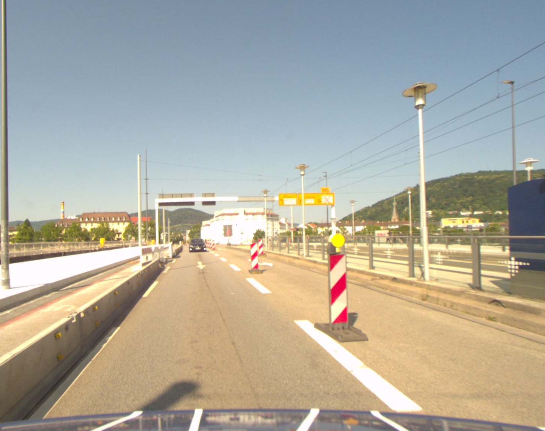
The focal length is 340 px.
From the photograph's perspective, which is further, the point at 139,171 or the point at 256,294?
the point at 139,171

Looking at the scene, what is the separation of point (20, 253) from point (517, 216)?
22.1 m

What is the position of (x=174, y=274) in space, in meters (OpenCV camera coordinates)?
(-4.33, 2.51, 14.21)

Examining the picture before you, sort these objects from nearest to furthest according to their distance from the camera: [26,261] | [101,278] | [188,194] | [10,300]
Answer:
[10,300] → [101,278] → [26,261] → [188,194]

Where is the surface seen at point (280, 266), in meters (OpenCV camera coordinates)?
(0.15, 2.51, 17.44)

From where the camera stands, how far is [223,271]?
50.1 feet

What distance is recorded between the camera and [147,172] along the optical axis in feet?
128

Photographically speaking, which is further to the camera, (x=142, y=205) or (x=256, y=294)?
(x=142, y=205)

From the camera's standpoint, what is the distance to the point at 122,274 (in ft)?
47.0

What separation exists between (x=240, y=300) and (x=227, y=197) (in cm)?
4727

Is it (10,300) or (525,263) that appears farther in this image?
(10,300)

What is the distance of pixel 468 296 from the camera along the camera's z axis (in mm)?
7588

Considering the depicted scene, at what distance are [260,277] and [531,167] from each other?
14.8 meters

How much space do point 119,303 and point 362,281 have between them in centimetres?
693

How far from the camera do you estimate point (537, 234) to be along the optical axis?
21.3 feet

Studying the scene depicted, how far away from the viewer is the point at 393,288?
30.4 feet

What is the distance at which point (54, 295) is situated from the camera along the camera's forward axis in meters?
9.27

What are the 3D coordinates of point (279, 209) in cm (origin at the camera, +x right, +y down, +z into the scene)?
(31, -92, 5696)

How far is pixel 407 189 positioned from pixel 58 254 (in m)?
26.7

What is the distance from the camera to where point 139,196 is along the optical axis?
32.1 metres

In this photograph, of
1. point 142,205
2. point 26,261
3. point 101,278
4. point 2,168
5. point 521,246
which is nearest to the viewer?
point 521,246

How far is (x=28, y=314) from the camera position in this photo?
6.93 metres

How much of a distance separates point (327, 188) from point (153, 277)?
1918 inches
